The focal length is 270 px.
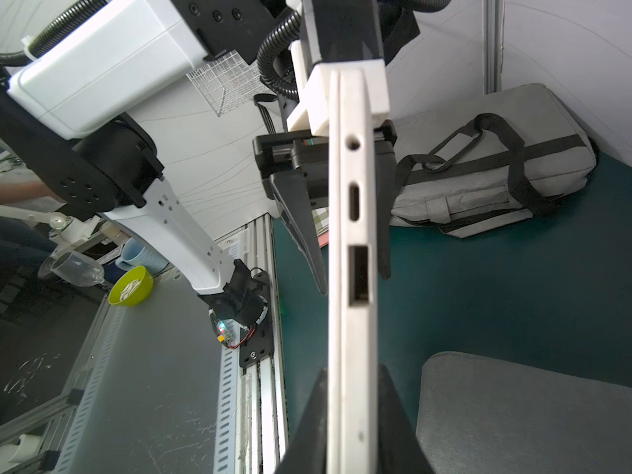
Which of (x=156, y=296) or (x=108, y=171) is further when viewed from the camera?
(x=156, y=296)

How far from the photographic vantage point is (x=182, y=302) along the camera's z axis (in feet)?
2.489

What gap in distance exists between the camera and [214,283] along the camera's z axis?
1.449 feet

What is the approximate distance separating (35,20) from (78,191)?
0.479 m

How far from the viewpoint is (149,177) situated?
33.3 cm

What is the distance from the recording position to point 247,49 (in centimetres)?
20.5

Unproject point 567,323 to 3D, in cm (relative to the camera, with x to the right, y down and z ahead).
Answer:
(36.2, 11.6, 34.3)

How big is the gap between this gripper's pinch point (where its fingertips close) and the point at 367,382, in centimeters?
4.2

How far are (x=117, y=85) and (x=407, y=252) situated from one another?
1.592ft

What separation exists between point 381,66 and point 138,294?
934mm

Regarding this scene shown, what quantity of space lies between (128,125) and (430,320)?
0.481 meters

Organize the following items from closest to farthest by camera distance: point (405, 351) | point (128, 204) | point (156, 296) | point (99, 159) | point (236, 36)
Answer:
1. point (236, 36)
2. point (99, 159)
3. point (128, 204)
4. point (405, 351)
5. point (156, 296)

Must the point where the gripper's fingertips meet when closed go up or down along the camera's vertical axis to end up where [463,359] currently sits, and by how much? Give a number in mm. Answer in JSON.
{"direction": "down", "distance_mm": 111}

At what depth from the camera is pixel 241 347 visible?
1.850 feet

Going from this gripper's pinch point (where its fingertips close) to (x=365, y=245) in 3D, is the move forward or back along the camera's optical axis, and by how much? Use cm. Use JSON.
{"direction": "back", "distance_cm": 3.5}

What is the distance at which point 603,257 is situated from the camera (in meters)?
0.367

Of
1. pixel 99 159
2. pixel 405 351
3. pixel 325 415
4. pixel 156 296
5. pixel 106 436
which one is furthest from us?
pixel 156 296

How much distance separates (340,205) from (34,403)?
108.6 cm

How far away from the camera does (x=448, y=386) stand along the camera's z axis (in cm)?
34.4

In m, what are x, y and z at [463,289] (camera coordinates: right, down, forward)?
(0.258, 0.085, 0.437)

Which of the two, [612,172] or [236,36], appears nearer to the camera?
[236,36]

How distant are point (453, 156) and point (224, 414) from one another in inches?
25.94

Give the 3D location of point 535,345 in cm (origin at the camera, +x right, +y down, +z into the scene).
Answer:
(31.3, 14.5, 34.8)

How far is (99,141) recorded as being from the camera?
285 millimetres

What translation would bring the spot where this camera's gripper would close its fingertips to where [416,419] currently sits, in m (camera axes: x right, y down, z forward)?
(0.132, 0.190, 0.268)

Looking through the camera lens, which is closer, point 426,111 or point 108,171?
point 108,171

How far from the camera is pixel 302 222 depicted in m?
0.175
